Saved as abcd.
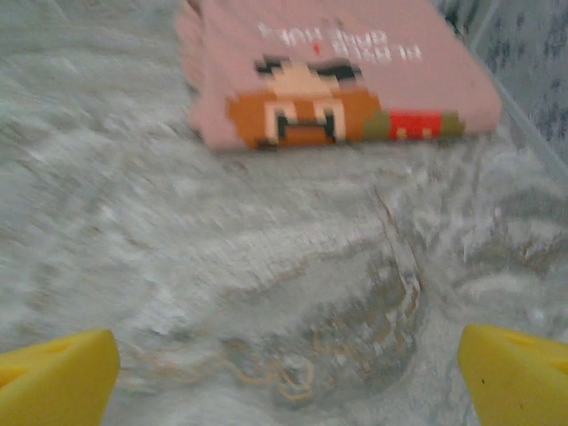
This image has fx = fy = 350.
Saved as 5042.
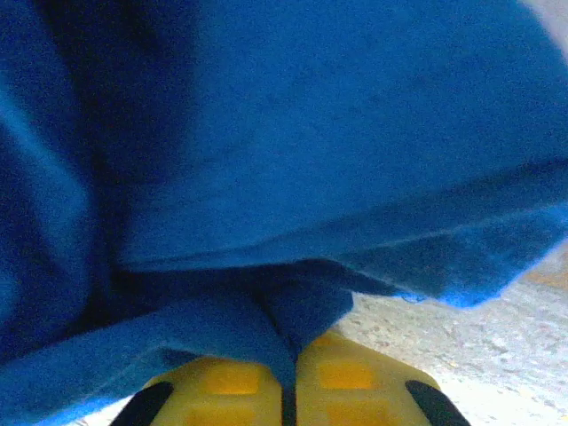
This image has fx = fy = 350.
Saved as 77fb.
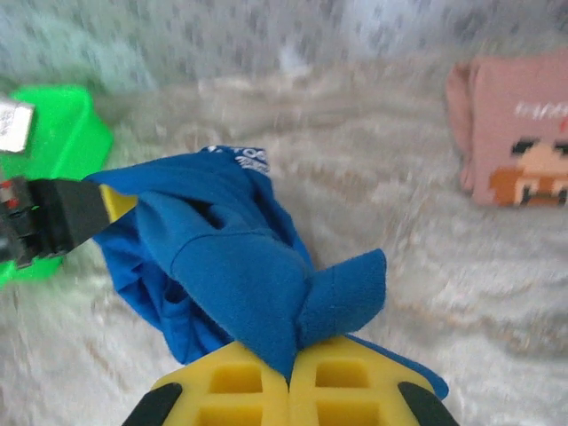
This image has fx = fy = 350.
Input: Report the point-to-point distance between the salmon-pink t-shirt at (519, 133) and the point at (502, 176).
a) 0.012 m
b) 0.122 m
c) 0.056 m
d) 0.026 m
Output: c
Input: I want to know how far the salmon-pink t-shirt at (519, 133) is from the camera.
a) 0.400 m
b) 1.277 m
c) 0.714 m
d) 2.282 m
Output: a
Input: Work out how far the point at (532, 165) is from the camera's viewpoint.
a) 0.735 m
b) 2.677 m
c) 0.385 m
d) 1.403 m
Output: c
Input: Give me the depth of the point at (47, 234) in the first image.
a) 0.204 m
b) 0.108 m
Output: a
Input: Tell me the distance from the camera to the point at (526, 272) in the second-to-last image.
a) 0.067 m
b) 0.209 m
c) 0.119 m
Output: a
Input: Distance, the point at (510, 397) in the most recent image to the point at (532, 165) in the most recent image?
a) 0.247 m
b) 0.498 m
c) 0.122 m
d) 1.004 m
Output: a
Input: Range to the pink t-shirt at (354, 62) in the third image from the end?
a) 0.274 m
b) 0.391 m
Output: a
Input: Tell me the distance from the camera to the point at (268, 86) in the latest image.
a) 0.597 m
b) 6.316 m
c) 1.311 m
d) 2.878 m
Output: a
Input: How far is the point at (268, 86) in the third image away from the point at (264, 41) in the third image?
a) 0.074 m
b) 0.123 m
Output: a
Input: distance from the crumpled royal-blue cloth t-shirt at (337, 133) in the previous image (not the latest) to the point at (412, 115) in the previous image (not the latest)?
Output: 0.014 m.
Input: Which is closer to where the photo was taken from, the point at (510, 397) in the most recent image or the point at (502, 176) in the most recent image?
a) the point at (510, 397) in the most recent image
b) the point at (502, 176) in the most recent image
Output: a
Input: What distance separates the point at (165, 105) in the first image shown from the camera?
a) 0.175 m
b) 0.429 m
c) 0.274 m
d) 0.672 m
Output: c
